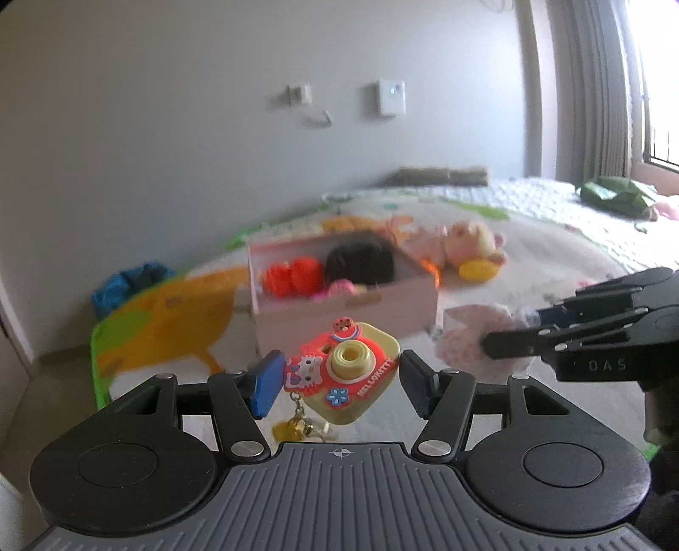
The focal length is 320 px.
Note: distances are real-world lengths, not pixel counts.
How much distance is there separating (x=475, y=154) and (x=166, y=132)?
4.869 feet

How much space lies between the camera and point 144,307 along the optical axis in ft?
1.477

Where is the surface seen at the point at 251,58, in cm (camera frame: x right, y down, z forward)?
(-35.8, -88.4, 100.9)

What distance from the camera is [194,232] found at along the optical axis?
121.2cm

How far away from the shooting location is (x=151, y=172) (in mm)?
1073

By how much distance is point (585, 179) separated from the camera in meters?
1.832

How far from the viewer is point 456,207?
0.716 m

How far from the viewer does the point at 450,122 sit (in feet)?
4.500

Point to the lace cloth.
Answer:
(471,339)

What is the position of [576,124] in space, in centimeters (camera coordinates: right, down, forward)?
(178.8, -118.4, 171.5)

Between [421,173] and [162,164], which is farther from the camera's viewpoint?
[421,173]

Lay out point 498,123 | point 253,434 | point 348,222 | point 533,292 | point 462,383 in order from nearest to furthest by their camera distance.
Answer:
point 253,434
point 462,383
point 533,292
point 348,222
point 498,123

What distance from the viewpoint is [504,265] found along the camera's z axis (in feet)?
1.633

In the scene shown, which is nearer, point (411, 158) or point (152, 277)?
point (152, 277)

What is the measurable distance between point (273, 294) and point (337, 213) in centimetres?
43.5

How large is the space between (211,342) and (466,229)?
1.302ft

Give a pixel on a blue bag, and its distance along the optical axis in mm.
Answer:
[127, 288], 1060 mm

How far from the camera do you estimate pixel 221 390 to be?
0.279 feet

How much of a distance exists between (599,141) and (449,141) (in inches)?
57.67
